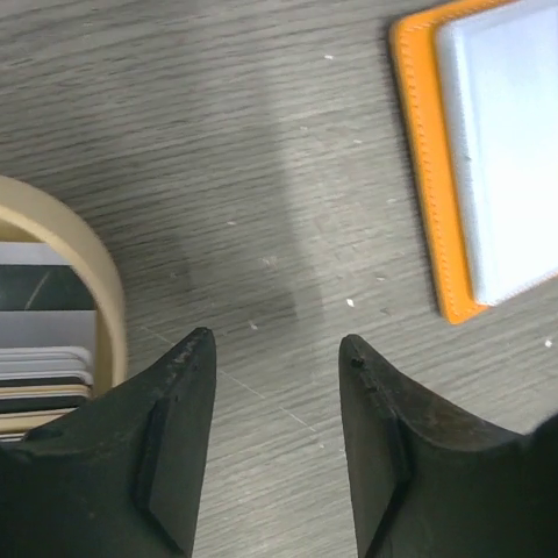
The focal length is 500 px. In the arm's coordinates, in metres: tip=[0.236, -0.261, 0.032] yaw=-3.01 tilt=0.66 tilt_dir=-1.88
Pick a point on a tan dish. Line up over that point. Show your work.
Tan dish: at (87, 249)
Where the gripper would land: (258, 321)
Offset right in the picture ≈ -0.049 m
Offset up in the picture ≈ 0.031 m
Picture right, in the arm's axes = (cos(yaw), sin(yaw)) = (cos(-3.01), sin(-3.01)) = (-0.991, -0.131)
Picture up, in the arm's axes = (-sin(yaw), cos(yaw)) = (0.131, -0.991)
Move = offset right × picture right + offset up × picture up = -0.049 × (-0.991, -0.131) + 0.031 × (0.131, -0.991) = (0.053, -0.024) m
New position = tip + move = (0.236, -0.261) + (0.053, -0.024) = (0.289, -0.285) m
Distance to move = √(0.053² + (-0.024)²) = 0.058 m
Already lined up (within 0.02 m)? 0.058 ≥ 0.02, so no
